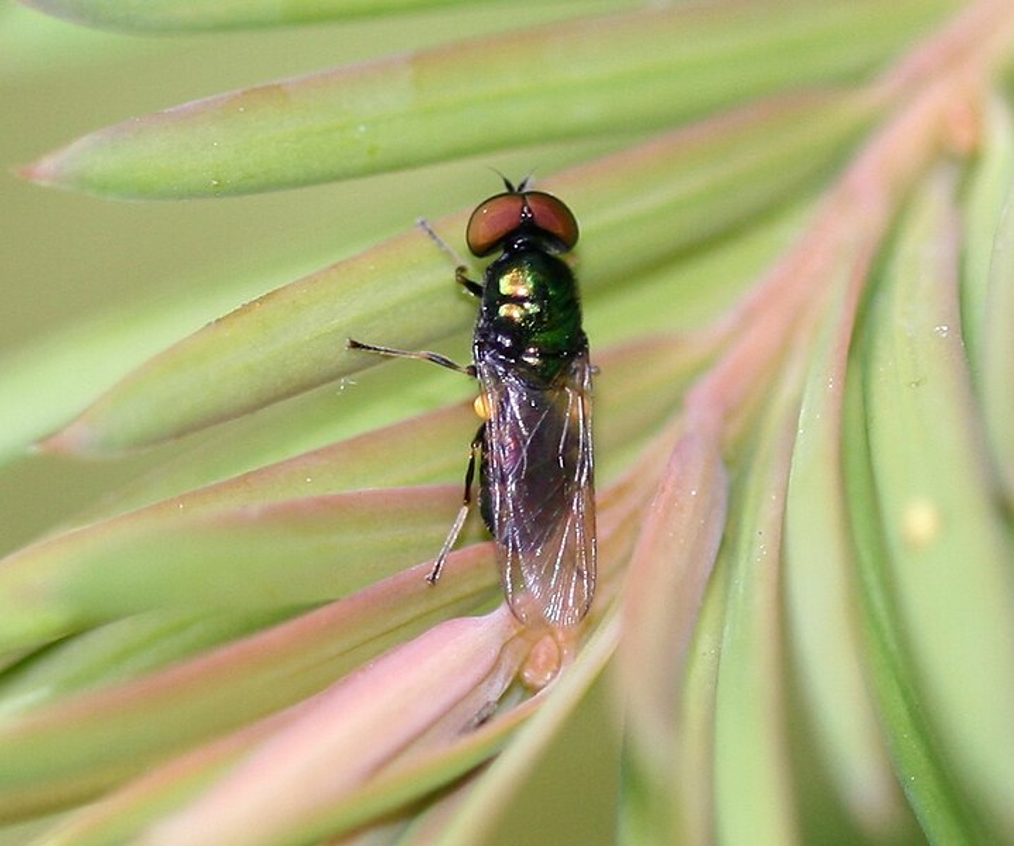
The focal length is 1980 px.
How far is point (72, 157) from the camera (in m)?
0.021
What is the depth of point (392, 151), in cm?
2.3
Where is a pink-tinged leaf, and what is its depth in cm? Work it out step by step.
Position in the image: (423, 277)
Edges: (45, 446), (869, 113)
Size in the image = √((869 − 45)² + (446 − 113)²) = 889 px
True size ≈ 1.0 cm
Distance = focal length × true size ÷ size in the image = 1980 × 1.0 ÷ 889 = 2.2 cm
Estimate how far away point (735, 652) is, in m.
0.020
